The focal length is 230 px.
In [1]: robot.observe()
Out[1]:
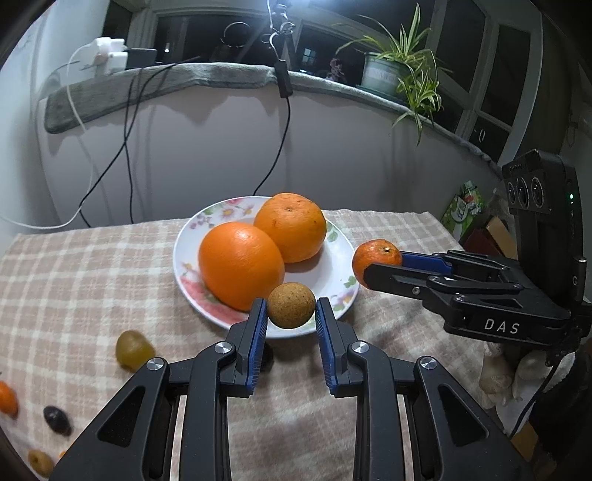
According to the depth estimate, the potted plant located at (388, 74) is 38.0 cm from the camera.
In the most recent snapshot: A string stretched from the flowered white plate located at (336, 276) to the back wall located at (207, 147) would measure 31.0 cm.
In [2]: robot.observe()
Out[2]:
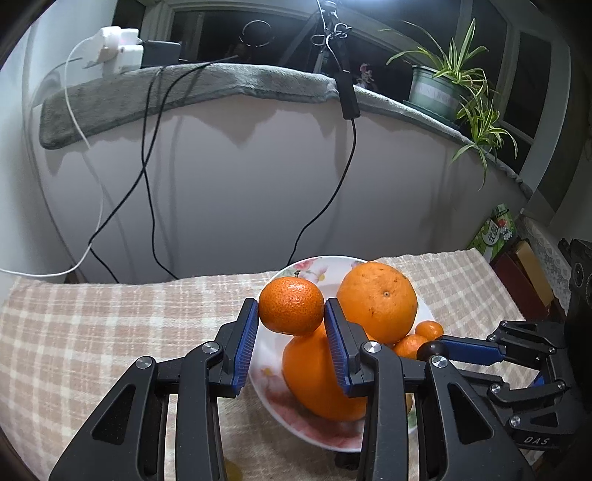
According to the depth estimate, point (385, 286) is 16.5 cm from the camera.
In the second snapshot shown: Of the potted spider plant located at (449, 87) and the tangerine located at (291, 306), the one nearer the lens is the tangerine.
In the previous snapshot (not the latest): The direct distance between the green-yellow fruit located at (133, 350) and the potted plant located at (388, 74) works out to 63.4 cm.
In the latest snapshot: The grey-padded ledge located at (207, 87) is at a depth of 20.4 cm.
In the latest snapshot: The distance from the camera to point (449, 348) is 11.6 cm.
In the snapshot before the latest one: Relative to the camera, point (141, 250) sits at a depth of 21.3 cm.
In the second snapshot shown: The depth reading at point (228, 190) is 32.1 cm.
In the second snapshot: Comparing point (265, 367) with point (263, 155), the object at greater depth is point (263, 155).
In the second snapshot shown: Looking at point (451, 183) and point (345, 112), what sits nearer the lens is point (345, 112).
